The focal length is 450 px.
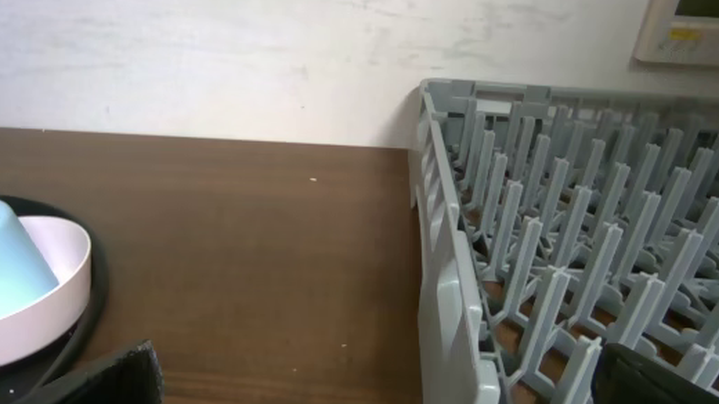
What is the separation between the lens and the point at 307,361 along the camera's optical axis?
1.001 feet

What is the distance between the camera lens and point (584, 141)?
559 millimetres

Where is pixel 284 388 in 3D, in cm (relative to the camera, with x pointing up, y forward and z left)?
(-11.8, 28.6, 4.8)

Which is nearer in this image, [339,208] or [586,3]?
[339,208]

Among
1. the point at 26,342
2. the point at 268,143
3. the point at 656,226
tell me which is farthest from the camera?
the point at 268,143

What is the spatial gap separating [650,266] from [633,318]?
157 millimetres

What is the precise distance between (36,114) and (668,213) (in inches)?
30.15

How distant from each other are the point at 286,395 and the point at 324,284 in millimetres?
106

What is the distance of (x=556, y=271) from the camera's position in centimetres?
25.0

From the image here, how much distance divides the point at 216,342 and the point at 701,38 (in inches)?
24.68

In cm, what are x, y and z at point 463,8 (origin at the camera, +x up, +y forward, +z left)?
(23.0, 52.8, -12.5)

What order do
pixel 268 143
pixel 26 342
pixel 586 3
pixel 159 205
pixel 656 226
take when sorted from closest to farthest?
pixel 26 342
pixel 656 226
pixel 159 205
pixel 586 3
pixel 268 143

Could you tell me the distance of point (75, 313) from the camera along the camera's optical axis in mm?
313

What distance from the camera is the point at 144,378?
91 mm

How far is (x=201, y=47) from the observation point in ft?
1.85

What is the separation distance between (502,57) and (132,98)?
0.49 metres

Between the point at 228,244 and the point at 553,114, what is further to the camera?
the point at 553,114

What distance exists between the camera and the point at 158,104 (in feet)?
1.98

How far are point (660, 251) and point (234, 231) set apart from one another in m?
0.40

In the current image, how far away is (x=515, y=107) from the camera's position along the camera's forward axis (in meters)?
0.56

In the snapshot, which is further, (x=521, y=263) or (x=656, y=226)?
(x=656, y=226)

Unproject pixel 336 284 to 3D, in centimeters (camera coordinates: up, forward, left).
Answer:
(-6.8, 37.4, 1.9)

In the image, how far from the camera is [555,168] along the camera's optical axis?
41.6 centimetres
